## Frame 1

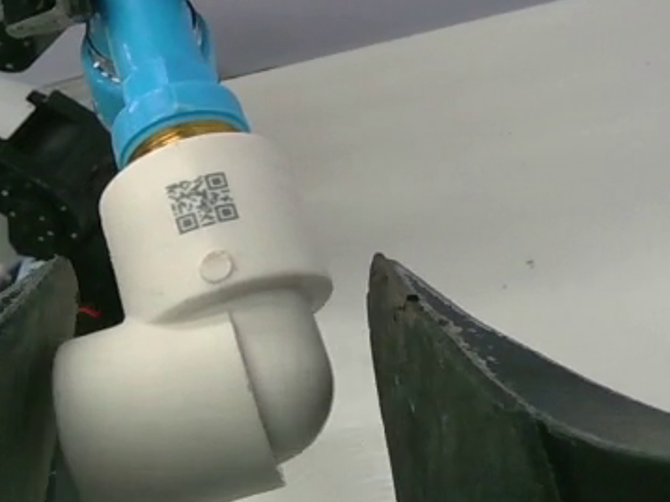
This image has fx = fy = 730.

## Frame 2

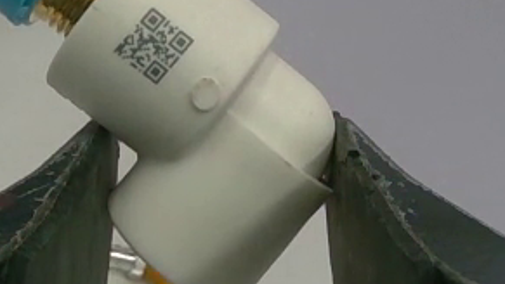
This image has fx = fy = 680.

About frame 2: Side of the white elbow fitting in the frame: left.
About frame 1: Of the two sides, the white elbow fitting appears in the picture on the left.
